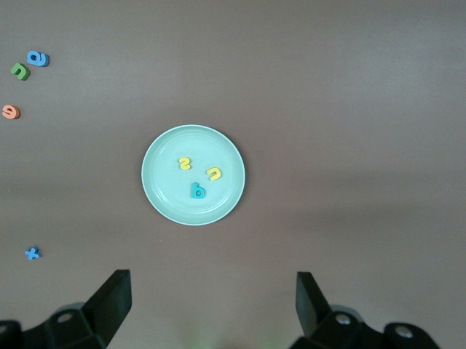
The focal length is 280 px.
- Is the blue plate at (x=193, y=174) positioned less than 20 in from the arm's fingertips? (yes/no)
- yes
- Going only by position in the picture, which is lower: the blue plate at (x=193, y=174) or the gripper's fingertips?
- the gripper's fingertips
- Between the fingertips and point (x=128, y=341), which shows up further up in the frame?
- the fingertips
